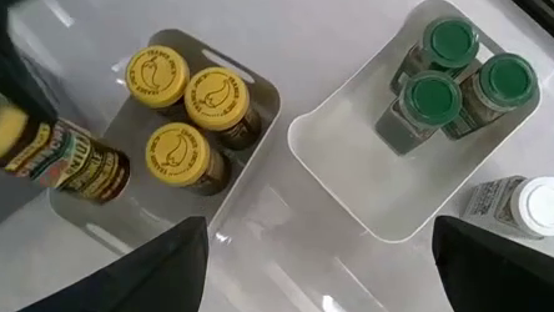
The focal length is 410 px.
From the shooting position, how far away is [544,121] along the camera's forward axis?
1.357 ft

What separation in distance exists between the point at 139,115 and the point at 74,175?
4.39 inches

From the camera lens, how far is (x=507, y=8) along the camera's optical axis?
43.8 cm

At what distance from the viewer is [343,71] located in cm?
43.7

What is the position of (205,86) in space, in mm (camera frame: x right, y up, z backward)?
(-56, 55, -324)

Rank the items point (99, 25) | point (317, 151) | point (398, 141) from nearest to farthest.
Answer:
point (398, 141) < point (317, 151) < point (99, 25)

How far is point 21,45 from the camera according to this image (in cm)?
46.7

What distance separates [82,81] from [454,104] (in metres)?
0.38

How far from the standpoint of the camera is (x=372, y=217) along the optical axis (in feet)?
1.32

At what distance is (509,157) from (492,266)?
1.262ft

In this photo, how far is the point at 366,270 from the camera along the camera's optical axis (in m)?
0.40

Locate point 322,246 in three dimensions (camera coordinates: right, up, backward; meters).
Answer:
(0.046, -0.091, -0.405)

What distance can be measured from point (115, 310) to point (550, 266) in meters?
0.08

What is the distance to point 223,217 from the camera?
1.357 ft

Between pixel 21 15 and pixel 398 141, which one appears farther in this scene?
pixel 21 15

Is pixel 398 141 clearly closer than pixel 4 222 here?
Yes

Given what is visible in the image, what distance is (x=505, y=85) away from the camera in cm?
30.9

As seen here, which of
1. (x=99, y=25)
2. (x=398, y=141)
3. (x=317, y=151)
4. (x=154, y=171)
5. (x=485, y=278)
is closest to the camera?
(x=485, y=278)

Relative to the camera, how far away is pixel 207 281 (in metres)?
0.41

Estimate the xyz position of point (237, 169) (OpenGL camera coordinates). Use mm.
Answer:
(-40, -14, -420)

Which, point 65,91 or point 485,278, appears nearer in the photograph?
point 485,278

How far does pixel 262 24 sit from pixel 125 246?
271mm

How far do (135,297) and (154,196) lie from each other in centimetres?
37.1
